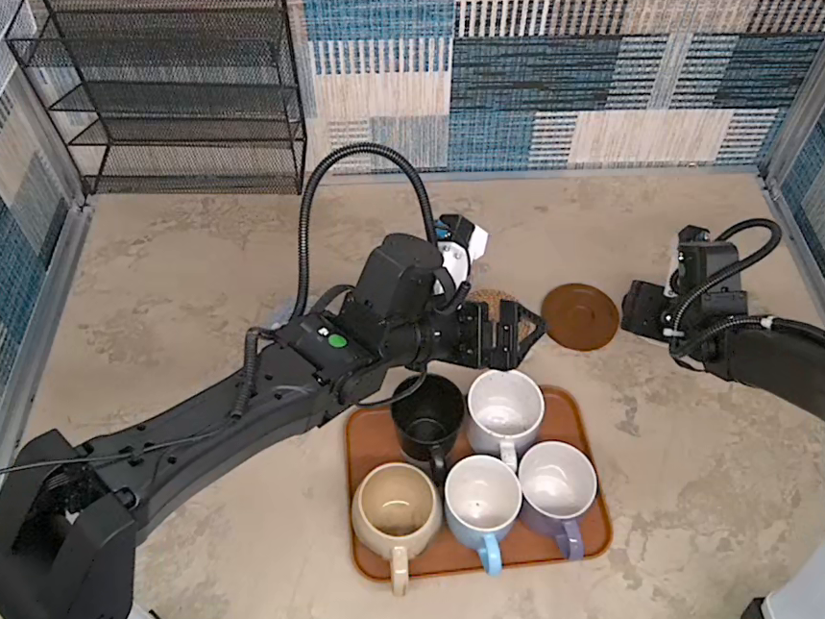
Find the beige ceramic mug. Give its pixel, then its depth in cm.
(398, 507), 86.6 cm
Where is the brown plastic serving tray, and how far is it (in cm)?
(443, 485), 78.8 cm
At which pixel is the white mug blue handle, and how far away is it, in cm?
(483, 492), 83.3 cm
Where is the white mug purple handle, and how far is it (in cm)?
(558, 481), 86.6 cm
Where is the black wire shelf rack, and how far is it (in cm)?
(154, 86), 111.5 cm
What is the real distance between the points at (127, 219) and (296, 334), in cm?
71.1
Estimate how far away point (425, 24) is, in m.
1.054
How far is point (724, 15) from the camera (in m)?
1.049
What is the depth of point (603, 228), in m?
1.158
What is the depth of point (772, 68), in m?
1.115
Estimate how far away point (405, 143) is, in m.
1.212
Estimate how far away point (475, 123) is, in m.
1.188
